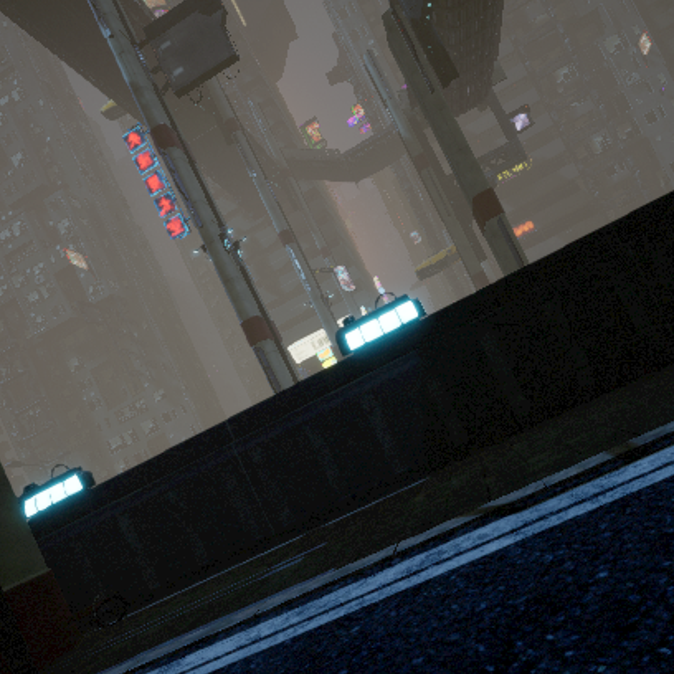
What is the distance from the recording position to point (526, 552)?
2.64 m

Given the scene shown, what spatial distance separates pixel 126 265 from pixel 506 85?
50841 millimetres

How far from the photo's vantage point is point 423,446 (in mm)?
7059

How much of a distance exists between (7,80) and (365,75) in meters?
51.2

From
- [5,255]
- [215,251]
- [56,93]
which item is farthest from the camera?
[56,93]

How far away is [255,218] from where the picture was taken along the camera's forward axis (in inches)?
2532

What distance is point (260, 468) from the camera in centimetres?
759

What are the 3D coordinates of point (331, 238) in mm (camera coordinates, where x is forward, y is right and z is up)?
(64794, -425, 11252)

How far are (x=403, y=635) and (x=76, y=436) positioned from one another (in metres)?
80.6

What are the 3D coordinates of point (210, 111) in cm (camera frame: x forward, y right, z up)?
(4203, -910, 1628)

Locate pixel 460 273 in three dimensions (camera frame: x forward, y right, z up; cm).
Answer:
(6221, 1462, 712)

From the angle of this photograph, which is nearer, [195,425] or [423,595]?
[423,595]

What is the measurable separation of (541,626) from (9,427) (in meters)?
87.0

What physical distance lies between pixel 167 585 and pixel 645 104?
67489 millimetres

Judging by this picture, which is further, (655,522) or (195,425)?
(195,425)

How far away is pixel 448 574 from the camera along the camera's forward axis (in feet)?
9.49

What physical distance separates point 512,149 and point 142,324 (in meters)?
52.1

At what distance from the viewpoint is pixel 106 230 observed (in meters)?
73.8

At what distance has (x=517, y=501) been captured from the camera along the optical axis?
144 inches

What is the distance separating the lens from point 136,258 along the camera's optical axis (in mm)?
79502

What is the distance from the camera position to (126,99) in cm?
4058

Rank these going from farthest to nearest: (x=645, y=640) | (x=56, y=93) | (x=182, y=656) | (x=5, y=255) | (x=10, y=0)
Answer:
(x=56, y=93), (x=5, y=255), (x=10, y=0), (x=182, y=656), (x=645, y=640)
